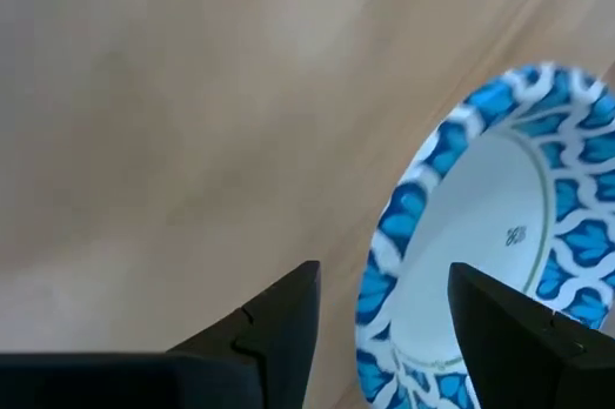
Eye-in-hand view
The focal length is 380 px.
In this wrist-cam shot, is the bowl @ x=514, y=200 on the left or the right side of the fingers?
The bowl @ x=514, y=200? right.
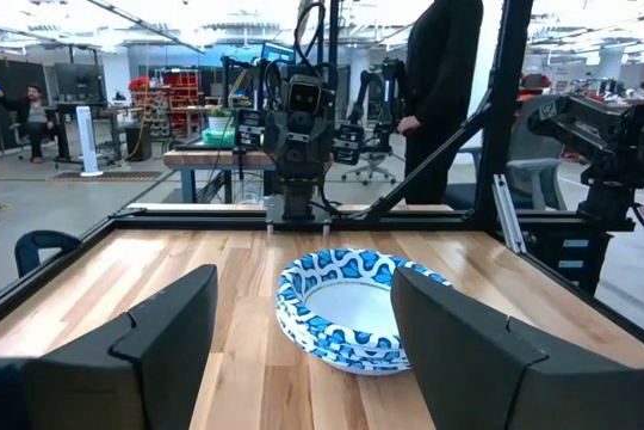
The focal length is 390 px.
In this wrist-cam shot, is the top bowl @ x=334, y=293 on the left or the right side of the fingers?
The top bowl @ x=334, y=293? right.
